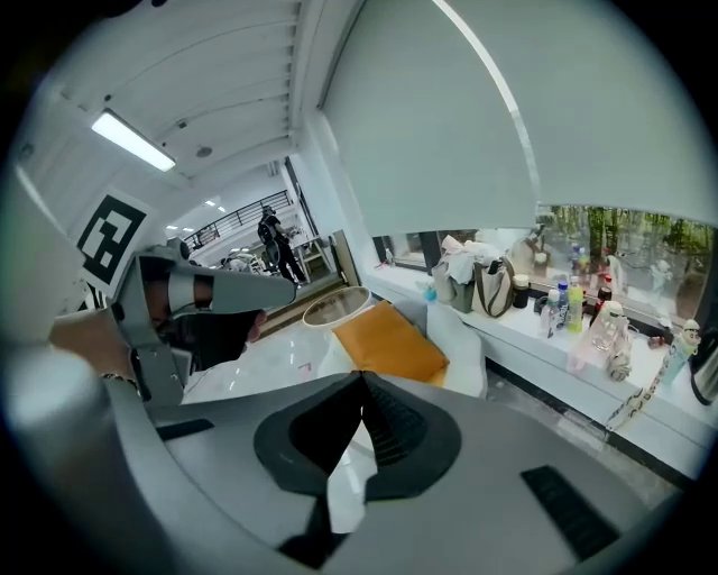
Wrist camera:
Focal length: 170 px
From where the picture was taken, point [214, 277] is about 10.3 cm away.
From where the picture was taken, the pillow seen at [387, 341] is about 84.2 cm away.
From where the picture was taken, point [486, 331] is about 74.9 cm away.
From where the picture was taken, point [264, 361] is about 176.8 cm away.
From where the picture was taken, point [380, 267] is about 204.8 cm away.
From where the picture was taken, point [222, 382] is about 157.4 cm away.
